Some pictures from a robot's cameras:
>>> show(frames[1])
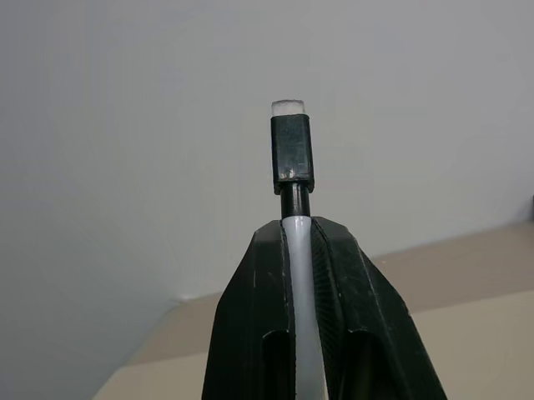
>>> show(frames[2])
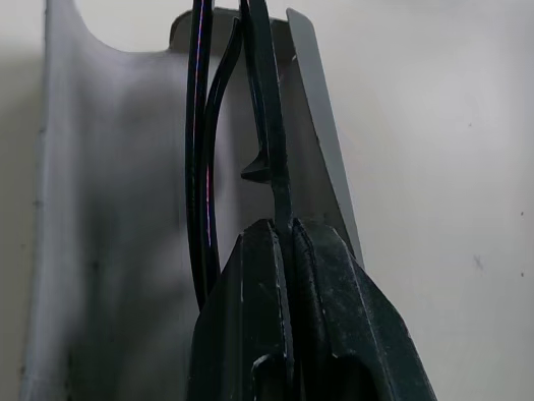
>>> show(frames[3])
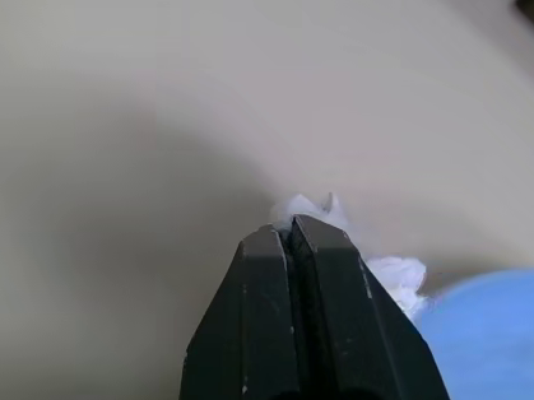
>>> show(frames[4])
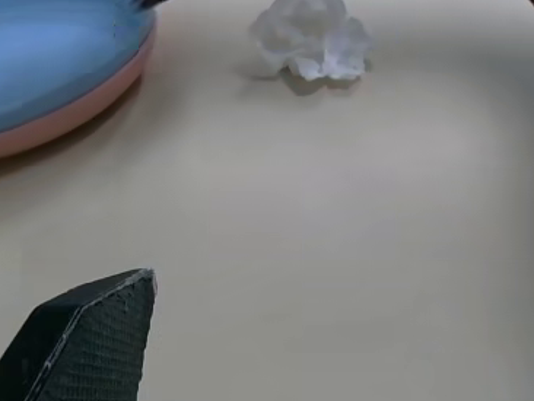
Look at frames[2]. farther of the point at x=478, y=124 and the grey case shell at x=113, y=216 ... point at x=478, y=124
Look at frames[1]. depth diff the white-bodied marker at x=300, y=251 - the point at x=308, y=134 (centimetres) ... -2.2
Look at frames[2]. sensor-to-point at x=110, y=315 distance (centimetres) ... 11.3
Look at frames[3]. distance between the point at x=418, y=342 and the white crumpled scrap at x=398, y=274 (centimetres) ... 5.6
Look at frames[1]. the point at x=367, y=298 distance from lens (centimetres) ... 6.3
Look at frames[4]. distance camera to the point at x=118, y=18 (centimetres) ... 38.2
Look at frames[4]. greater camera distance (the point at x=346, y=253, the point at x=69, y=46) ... point at x=69, y=46
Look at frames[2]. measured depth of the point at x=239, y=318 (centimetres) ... 6.1
